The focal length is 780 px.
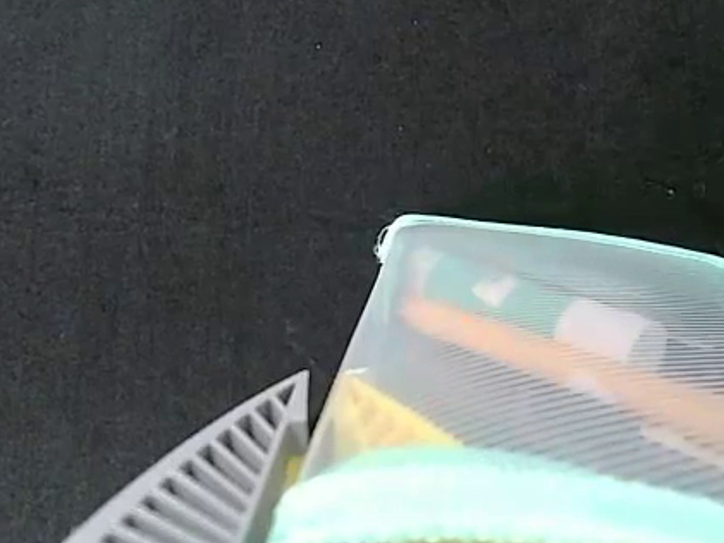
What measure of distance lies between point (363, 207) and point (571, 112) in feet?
0.209

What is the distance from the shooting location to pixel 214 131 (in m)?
0.220

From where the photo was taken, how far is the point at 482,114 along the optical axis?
21.7 cm

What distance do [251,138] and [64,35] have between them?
0.198 feet

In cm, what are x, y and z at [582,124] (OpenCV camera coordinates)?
(6.1, -4.1, 21.8)

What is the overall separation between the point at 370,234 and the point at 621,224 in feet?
0.231

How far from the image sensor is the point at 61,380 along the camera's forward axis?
225 millimetres

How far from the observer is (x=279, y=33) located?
0.716 ft

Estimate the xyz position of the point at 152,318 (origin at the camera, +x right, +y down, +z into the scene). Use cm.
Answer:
(-6.0, 1.4, 22.3)

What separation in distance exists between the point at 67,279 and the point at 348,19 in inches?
4.25

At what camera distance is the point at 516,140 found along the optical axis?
0.219 metres

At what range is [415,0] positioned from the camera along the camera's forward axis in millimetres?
217

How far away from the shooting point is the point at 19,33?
22.2 cm

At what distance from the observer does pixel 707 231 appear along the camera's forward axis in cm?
21.9

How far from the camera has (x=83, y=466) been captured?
0.225m

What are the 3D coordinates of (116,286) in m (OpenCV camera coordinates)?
(-0.070, 0.004, 0.223)

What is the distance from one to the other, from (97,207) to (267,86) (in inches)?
2.33

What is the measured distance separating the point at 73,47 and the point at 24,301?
73 mm
